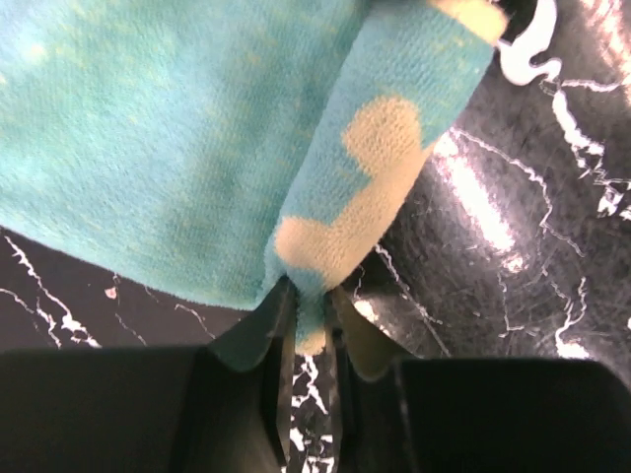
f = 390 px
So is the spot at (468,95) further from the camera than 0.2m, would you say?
no

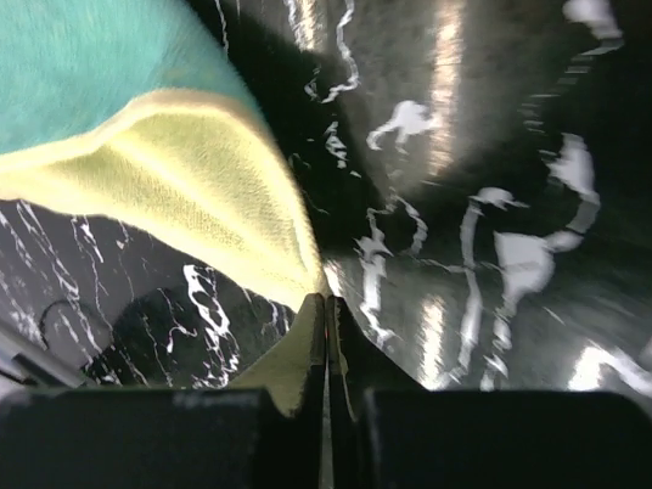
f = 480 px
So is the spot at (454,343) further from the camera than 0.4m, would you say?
no

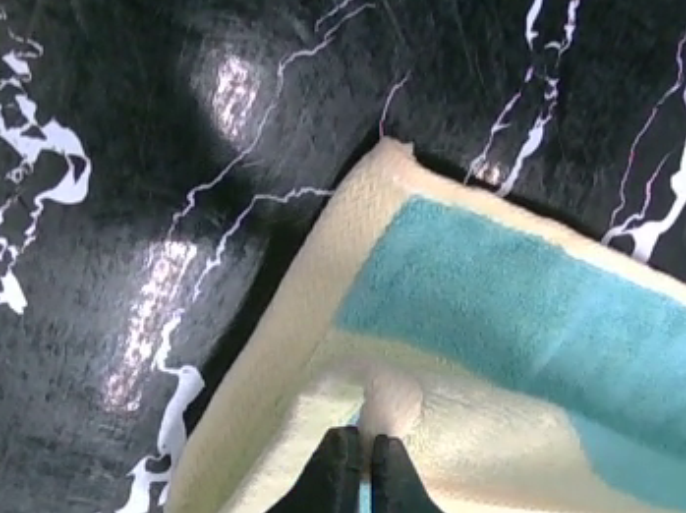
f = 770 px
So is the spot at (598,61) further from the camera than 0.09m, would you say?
yes

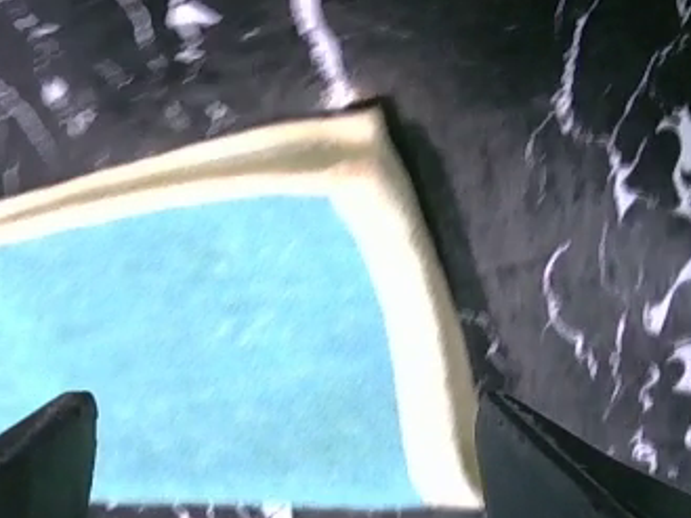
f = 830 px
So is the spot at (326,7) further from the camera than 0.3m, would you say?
no

